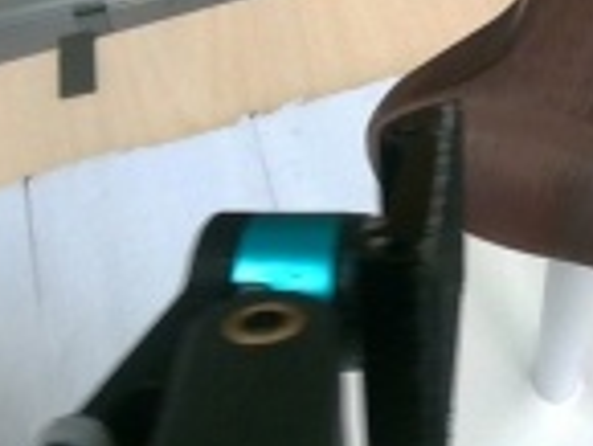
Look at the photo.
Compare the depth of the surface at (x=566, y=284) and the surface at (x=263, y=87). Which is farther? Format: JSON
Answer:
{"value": "surface at (x=263, y=87)"}
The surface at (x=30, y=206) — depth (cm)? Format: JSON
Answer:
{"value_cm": 50.5}
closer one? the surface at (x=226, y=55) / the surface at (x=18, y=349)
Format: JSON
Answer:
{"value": "surface at (x=18, y=349)"}
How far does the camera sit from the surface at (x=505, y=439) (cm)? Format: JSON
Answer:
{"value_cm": 39.8}
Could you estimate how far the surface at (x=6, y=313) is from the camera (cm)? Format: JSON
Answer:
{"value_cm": 48.2}
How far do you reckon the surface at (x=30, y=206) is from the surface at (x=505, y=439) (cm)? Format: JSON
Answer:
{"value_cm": 27.4}
